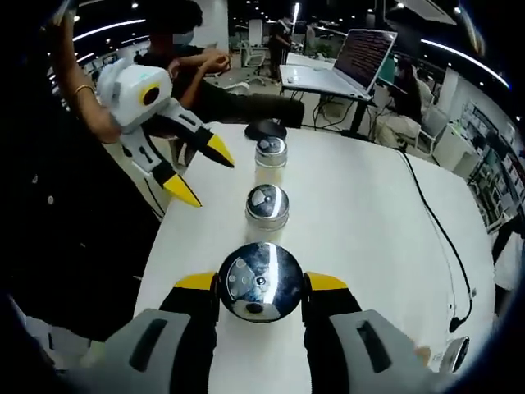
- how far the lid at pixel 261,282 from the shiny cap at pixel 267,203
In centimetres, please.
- 9.6 cm
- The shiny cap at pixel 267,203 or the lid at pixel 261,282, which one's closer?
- the lid
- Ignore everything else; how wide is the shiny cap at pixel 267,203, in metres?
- 0.045 m
